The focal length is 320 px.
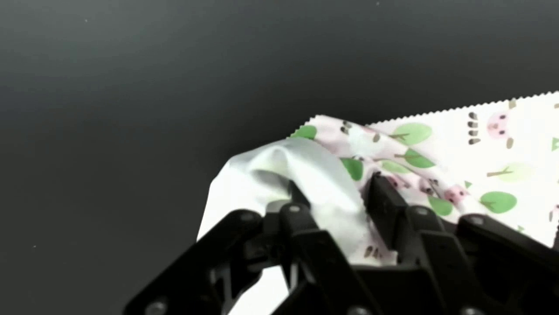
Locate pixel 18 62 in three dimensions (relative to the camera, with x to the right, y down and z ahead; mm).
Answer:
(-148, -54, 181)

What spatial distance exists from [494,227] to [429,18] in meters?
0.101

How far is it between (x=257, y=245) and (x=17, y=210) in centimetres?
19.1

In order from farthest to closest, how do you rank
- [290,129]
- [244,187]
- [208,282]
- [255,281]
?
[290,129] → [244,187] → [255,281] → [208,282]

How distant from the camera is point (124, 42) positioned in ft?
0.564

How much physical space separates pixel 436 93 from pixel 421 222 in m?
0.078

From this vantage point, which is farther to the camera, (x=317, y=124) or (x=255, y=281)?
(x=317, y=124)

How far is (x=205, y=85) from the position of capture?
6.87 inches

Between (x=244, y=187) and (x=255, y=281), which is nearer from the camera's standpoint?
(x=255, y=281)

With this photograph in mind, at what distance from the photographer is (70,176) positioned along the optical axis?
200 millimetres

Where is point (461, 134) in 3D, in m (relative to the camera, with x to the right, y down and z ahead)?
(0.093, -0.013, 0.165)

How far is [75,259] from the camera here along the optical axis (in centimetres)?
21.9

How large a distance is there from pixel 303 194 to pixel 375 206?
43 millimetres

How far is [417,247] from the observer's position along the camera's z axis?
0.104 m

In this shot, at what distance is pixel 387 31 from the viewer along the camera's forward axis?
0.158 meters

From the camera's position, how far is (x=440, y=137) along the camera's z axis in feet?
0.544

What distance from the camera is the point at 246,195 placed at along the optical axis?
151mm

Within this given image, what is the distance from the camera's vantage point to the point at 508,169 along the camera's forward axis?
16.5 cm

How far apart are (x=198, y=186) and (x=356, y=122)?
10.0 cm

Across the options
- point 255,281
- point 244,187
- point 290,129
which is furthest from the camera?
point 290,129

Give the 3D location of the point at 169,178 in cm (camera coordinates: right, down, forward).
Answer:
(-6.8, 1.2, 19.4)

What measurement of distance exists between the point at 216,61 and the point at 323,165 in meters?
0.080

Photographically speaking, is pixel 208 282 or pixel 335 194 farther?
pixel 335 194
